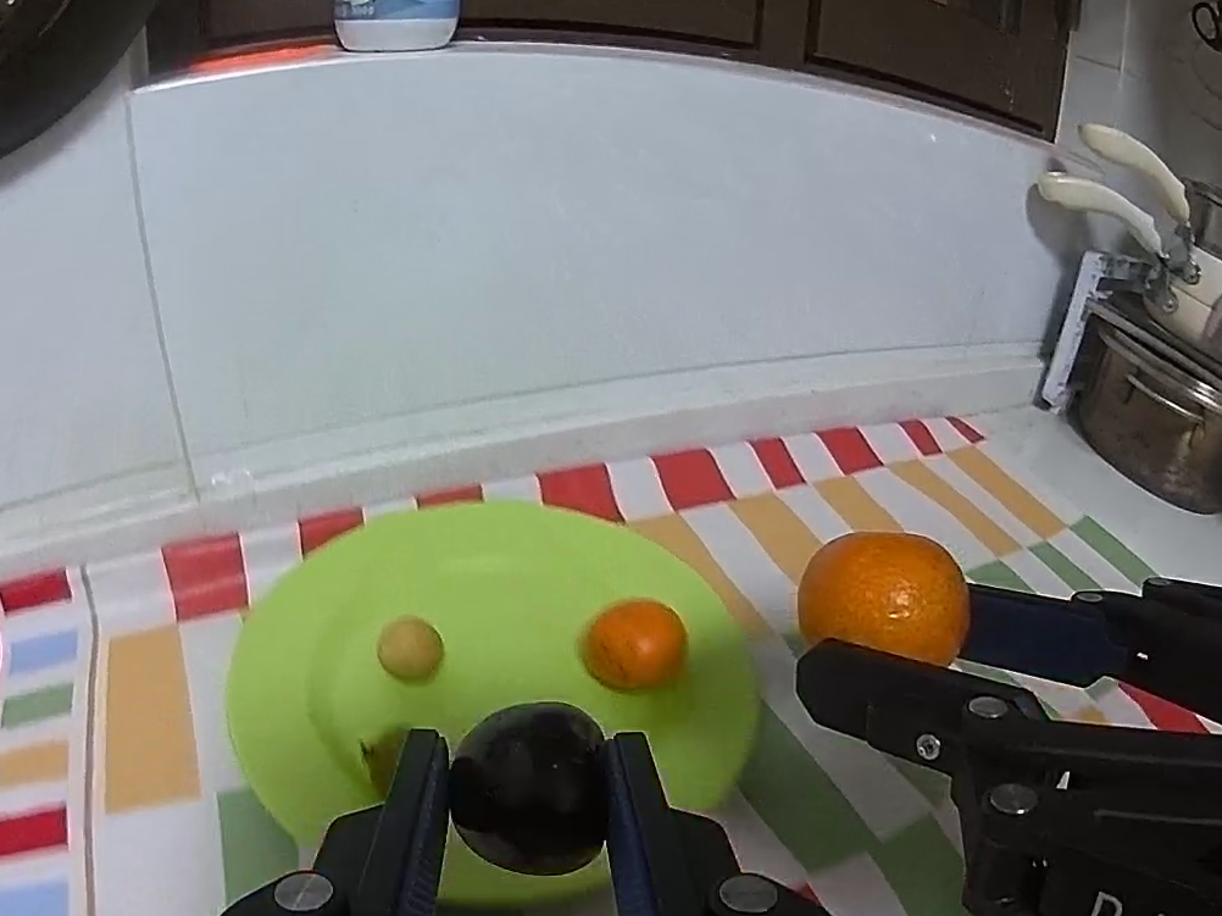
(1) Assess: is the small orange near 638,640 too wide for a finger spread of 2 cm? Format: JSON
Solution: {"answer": true}
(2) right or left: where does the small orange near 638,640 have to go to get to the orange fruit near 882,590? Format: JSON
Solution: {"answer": "right"}
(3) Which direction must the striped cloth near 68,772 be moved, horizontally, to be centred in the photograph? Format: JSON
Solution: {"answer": "right"}
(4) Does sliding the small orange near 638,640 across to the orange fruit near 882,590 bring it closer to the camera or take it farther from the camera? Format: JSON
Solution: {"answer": "closer"}
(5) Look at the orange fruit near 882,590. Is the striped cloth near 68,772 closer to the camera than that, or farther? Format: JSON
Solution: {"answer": "farther"}
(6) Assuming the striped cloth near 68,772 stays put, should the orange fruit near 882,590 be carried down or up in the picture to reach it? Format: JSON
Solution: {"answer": "down"}
